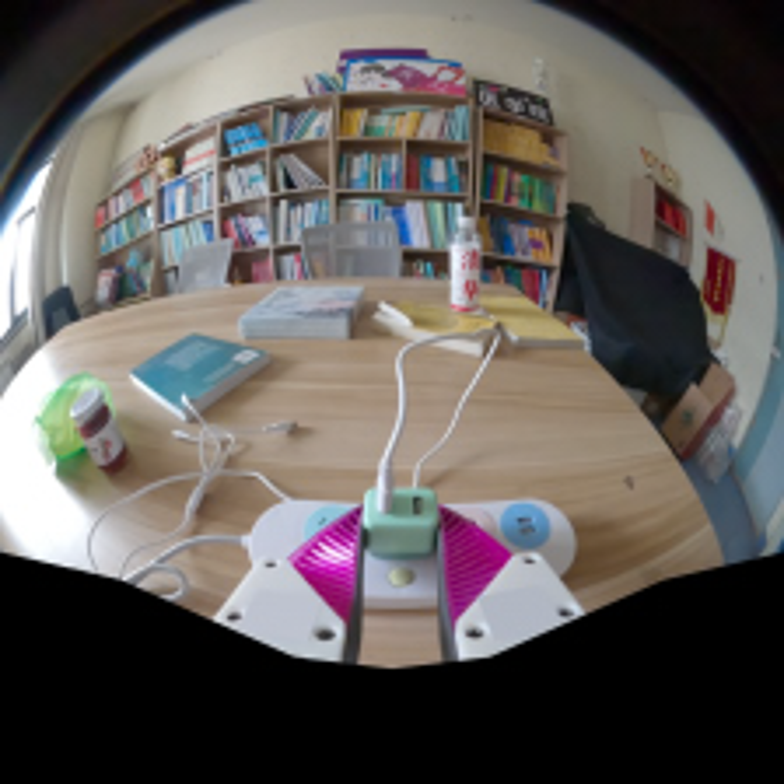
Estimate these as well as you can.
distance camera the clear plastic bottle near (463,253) 0.534 metres
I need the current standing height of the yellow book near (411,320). 0.044 metres
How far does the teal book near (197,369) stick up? 0.022 metres
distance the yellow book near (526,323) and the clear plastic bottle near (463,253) 0.191 metres
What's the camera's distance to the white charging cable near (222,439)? 0.305 metres
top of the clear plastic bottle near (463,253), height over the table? 0.201 metres
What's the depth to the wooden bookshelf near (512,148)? 1.326 metres
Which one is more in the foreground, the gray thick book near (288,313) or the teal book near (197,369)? the teal book
